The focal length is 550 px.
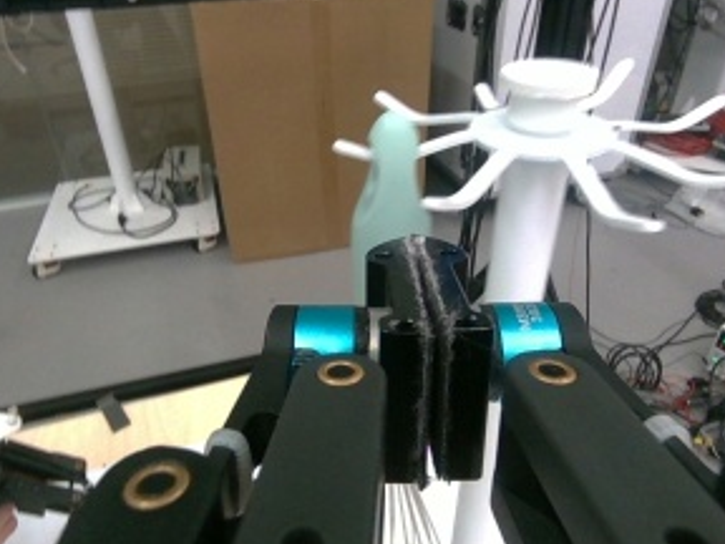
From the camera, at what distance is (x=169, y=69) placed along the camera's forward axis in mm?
2194

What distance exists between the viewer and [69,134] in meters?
2.29

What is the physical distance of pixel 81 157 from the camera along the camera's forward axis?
92.71 inches

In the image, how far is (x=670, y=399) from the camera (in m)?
1.42

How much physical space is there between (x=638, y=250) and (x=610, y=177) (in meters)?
0.55

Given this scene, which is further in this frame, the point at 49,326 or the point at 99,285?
the point at 99,285

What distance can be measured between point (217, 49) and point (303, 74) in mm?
260

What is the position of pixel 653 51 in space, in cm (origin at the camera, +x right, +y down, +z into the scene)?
(108.5, -82.4, 203.2)

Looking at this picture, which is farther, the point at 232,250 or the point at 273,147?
the point at 232,250

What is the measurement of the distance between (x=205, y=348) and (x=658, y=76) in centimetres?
235.7

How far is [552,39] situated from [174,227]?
4.710 feet

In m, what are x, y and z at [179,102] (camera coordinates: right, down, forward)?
(-0.768, -0.715, 2.274)

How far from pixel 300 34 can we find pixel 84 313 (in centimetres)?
110.5

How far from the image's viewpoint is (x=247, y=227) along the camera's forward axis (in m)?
1.91

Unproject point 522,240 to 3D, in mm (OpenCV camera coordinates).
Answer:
(48, -10, 166)

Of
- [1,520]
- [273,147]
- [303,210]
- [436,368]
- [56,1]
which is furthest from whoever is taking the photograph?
[303,210]

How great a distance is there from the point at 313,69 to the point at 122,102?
3.286 ft

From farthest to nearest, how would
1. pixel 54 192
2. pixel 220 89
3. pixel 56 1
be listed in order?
pixel 54 192 > pixel 220 89 > pixel 56 1

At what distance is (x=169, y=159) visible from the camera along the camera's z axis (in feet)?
7.28

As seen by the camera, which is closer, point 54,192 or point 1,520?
point 1,520

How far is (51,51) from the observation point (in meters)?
2.11

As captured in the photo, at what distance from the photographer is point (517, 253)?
0.555 feet

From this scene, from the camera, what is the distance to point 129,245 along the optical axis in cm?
192.6
